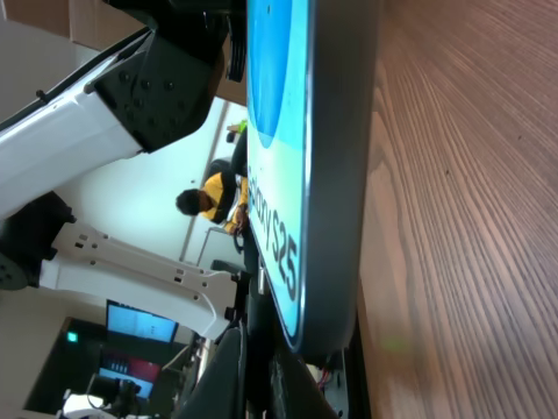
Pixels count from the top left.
Question: i need the depth for the point at [423, 291]
Answer: 371 mm

Question: Roughly how far is the point at [449, 190] from the point at [215, 183] in the actual scene?
Answer: 2279 mm

Question: Which one is closer to the lens, the point at [234, 354] or the point at [460, 269], in this image?
Answer: the point at [234, 354]

Question: Which is the far one, the point at [449, 190] or the point at [94, 334]?
Answer: the point at [94, 334]

